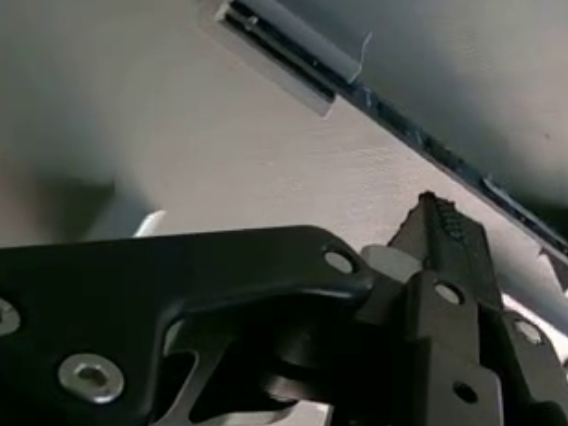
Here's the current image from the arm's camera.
In this picture, how far from the camera is pixel <541, 24>? 0.18m
Not the pixel distance, the real one: how far is pixel <541, 24> from pixel <439, 386>? 0.12m
Depth estimate for pixel <556, 50>, please. 0.18m
Now find how far pixel <567, 332> is from pixel <556, 50>. 0.08m
Pixel <567, 332> and pixel <439, 386>: which of them is farther from the lens? Pixel <567, 332>
What depth does the camera see pixel <441, 152> at? 0.18m
What is the Euclidean distance between pixel <17, 74> and pixel <441, 152>? 0.11m
